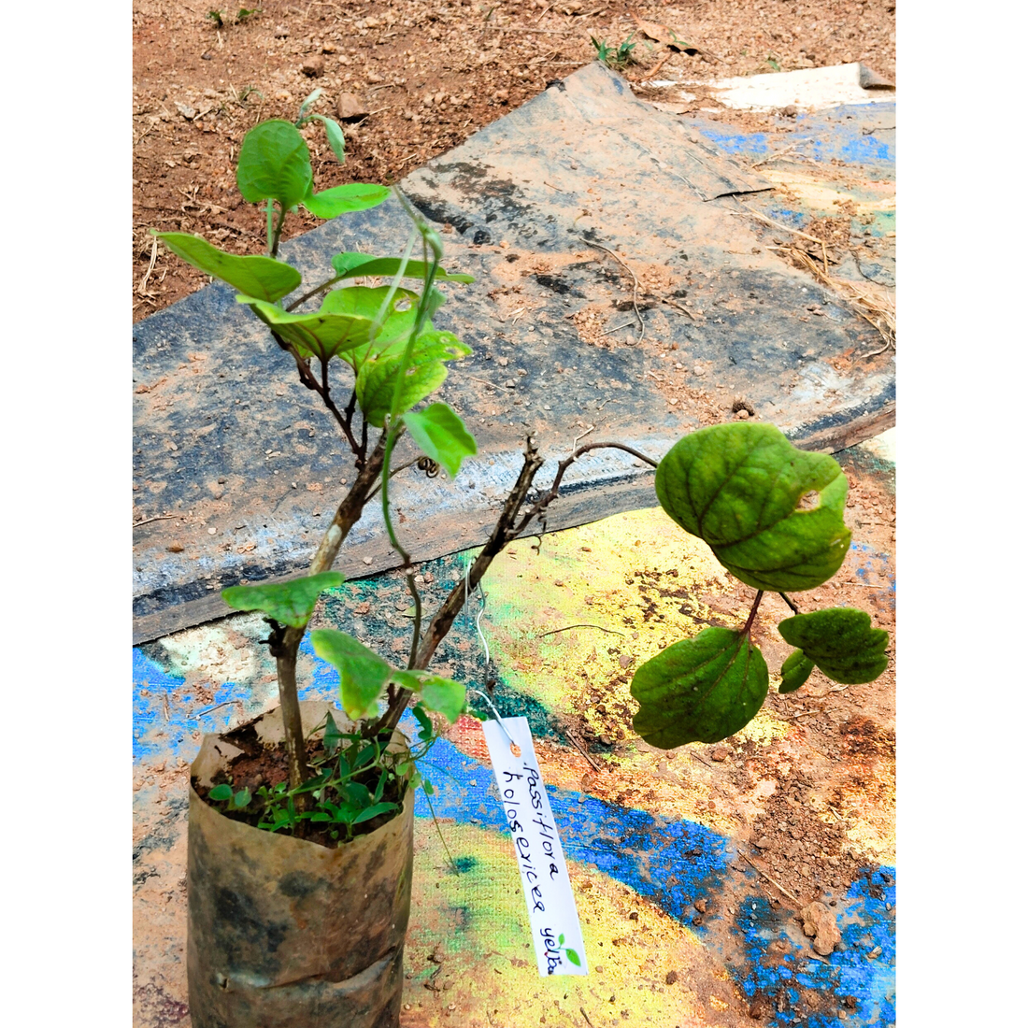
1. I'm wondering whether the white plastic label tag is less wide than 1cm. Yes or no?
no
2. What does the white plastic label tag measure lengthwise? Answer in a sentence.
In real life, the white plastic label tag is about 12.0cm long.
